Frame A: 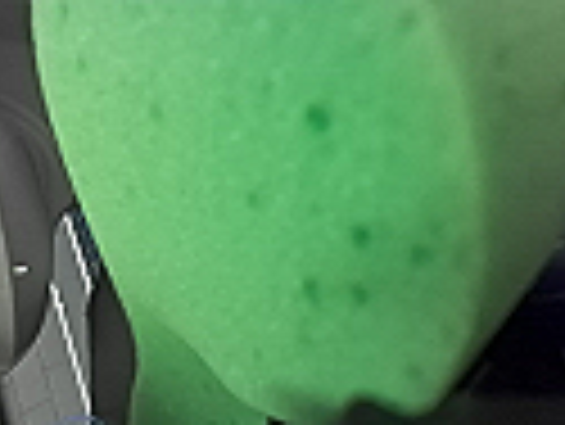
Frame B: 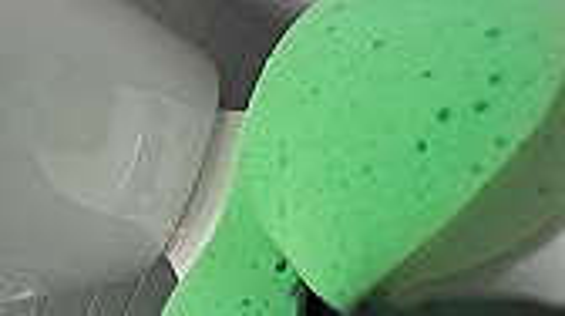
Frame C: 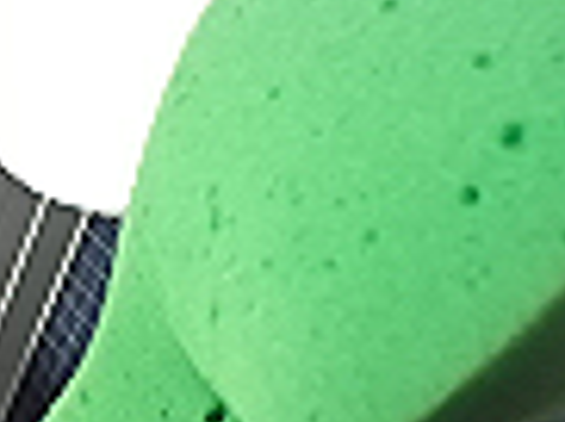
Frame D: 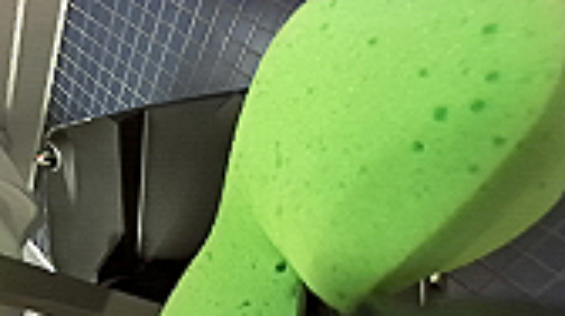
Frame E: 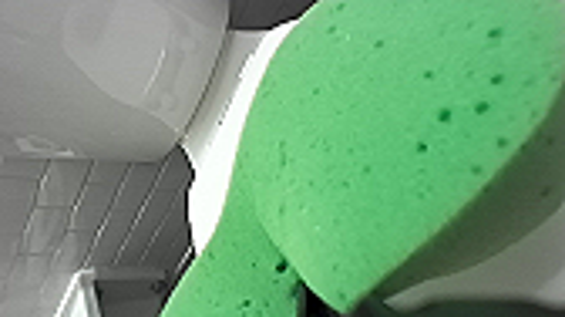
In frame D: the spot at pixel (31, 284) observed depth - 22.7 centimetres
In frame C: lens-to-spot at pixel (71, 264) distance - 114.6 centimetres
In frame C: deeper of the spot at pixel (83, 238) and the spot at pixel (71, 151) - The spot at pixel (83, 238)
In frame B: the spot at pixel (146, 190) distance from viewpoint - 31.5 centimetres
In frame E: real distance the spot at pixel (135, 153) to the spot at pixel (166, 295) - 80.2 centimetres
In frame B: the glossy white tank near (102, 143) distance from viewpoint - 27.7 centimetres
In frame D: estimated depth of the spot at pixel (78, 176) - 50.8 centimetres
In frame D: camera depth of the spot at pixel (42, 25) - 87.9 centimetres
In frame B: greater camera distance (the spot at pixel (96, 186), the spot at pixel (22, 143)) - The spot at pixel (96, 186)
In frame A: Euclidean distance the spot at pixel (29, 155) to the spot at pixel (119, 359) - 40.4 centimetres
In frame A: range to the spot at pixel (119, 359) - 47.7 centimetres
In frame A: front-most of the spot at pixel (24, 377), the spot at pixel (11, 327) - The spot at pixel (11, 327)
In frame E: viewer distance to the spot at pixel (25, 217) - 64.9 centimetres
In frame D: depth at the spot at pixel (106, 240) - 47.5 centimetres
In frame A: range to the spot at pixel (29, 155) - 64.1 centimetres
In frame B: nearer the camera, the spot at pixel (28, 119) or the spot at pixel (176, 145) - The spot at pixel (28, 119)
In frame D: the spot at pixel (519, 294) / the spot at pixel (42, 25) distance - 133.9 centimetres
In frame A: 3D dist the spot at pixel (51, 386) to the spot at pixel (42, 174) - 61.6 centimetres
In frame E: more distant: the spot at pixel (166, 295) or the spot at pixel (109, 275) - The spot at pixel (166, 295)
